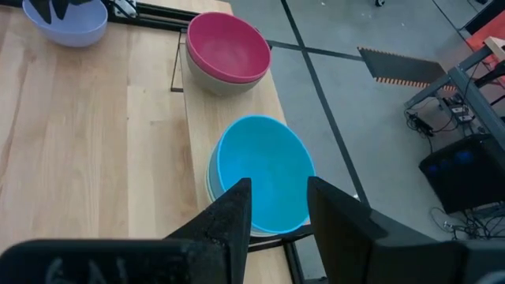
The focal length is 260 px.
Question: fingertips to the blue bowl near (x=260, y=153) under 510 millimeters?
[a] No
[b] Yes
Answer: b

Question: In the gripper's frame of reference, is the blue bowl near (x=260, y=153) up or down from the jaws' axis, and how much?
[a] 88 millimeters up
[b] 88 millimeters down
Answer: b

